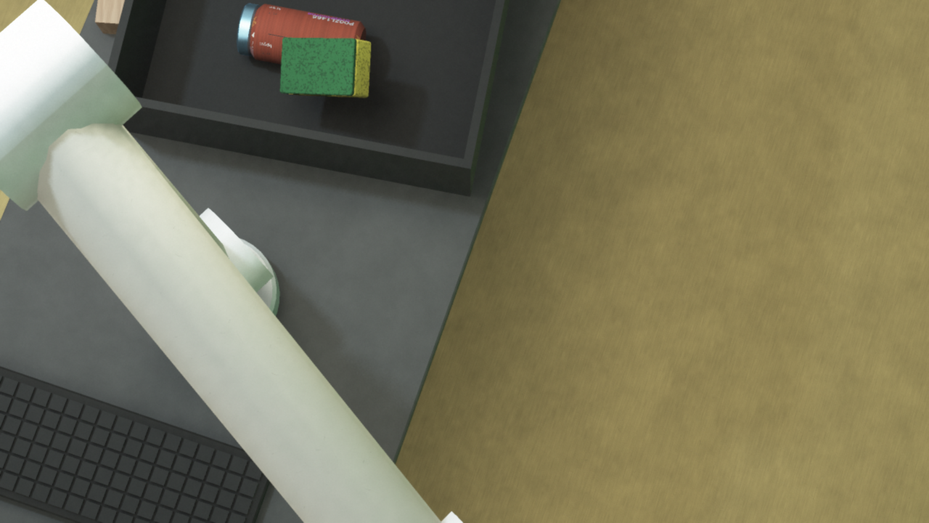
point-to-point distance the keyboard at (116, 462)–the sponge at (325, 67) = 0.48 m
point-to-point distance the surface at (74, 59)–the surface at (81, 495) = 0.71 m
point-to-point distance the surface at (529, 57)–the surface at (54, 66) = 0.78 m
